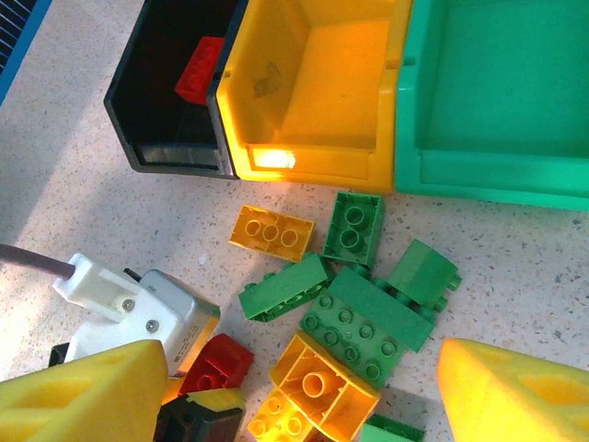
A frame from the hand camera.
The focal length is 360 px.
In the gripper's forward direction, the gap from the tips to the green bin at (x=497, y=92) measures 8 inches.
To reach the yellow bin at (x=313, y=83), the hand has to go right.
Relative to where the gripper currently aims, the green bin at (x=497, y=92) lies 5 inches to the right and 2 inches up.
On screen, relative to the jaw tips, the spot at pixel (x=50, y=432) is lower.
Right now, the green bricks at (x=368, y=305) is 5 inches from the gripper tips.
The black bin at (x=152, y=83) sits 13 inches from the gripper's fingertips.
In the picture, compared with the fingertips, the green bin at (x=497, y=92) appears higher.
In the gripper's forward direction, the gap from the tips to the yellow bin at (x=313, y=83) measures 11 inches.
